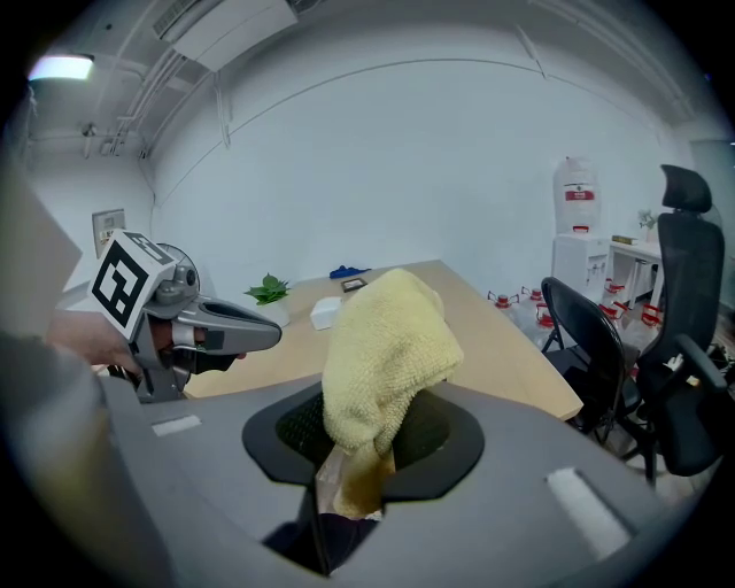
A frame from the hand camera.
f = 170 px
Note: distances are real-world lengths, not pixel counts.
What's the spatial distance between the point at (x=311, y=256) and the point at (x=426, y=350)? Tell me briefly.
Estimated: 119.7 centimetres.
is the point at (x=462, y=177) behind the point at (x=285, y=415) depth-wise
Yes.
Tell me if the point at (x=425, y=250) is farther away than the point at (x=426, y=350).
Yes.
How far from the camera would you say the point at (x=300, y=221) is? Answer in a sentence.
The camera is 109.8 centimetres from the point at (x=300, y=221).
